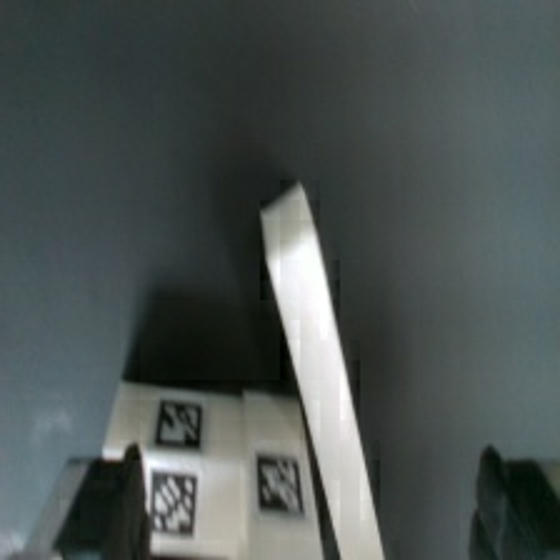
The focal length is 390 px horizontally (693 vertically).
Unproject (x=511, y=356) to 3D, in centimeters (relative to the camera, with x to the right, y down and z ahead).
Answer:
(12.6, 2.5, 21.9)

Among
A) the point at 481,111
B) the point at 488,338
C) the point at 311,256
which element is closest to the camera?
the point at 311,256

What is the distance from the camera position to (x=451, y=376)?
218mm

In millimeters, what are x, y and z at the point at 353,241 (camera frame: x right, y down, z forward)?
(34, -9, 192)

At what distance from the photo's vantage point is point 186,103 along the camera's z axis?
167mm

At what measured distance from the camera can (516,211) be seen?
19.8cm

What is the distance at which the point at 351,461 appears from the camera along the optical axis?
18.8cm

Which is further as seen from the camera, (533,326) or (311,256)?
(533,326)

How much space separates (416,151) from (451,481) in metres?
0.121

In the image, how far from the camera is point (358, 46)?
170mm

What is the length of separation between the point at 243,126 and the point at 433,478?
16.1 cm

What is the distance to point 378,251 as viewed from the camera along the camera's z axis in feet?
0.638

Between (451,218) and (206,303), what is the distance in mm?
122

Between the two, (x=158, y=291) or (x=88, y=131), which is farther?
(x=158, y=291)

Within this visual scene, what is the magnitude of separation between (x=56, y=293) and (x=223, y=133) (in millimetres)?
87

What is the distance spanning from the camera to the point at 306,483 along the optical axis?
0.178 meters

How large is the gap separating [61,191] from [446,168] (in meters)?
0.174

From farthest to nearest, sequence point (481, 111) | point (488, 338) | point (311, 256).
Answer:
point (488, 338) → point (481, 111) → point (311, 256)

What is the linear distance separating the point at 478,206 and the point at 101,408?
19.5cm

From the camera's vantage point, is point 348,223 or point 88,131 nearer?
point 88,131

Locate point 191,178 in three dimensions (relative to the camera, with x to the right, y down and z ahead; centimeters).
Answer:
(-4.1, -2.4, 17.5)

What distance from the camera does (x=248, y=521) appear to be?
0.163m

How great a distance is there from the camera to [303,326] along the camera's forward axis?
16.5 centimetres
